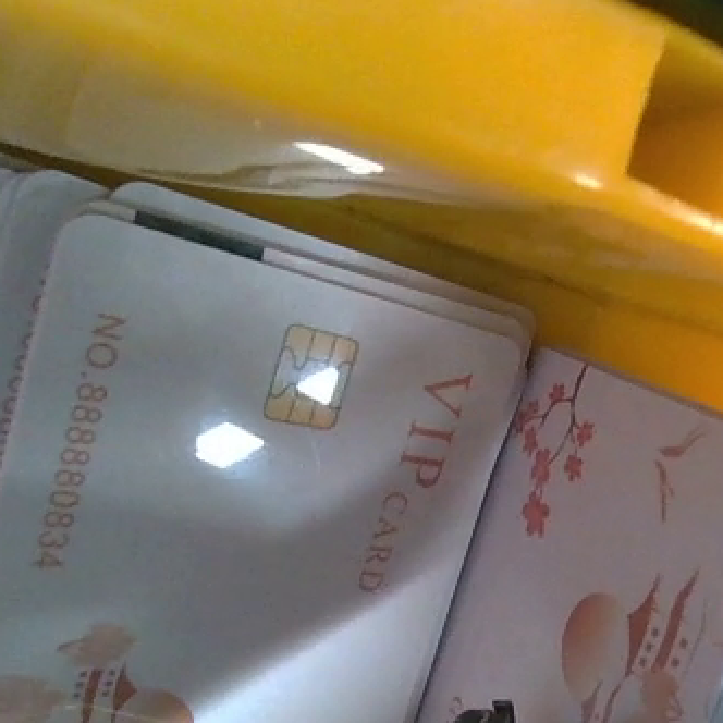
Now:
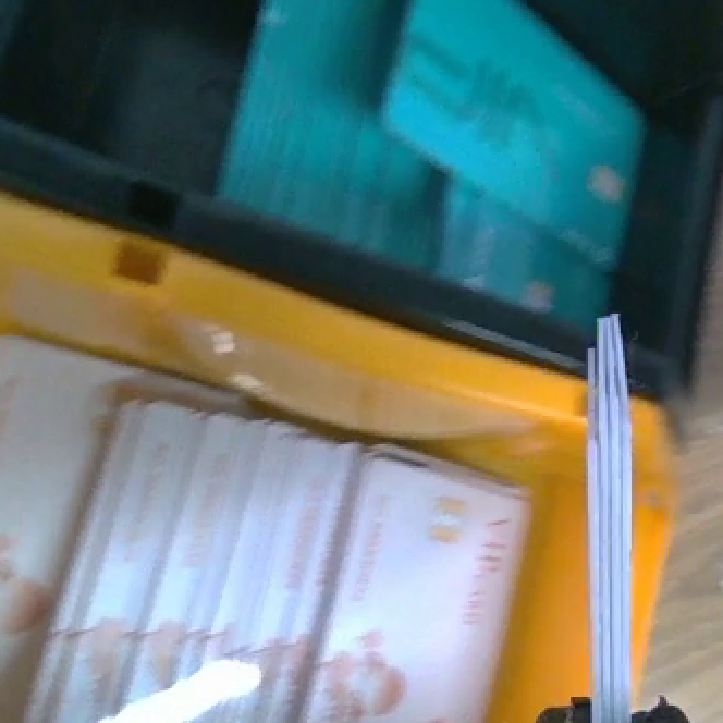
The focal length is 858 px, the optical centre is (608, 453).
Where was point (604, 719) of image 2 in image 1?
moved
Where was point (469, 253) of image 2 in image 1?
out of view
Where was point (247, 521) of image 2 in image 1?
out of view
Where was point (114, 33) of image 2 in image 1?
out of view
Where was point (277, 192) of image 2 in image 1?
out of view
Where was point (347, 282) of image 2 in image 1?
out of view
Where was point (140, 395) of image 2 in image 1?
out of view
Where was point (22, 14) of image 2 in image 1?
out of view
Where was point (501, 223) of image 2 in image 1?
out of view
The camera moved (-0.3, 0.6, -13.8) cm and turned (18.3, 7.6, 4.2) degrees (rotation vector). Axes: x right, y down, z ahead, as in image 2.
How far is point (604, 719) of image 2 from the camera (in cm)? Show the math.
In image 1: it moved, so can't triangulate
Estimated depth ≈ 7.9 cm
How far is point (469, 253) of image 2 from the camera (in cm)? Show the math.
In image 1: out of view, so can't triangulate
Estimated depth ≈ 22.1 cm
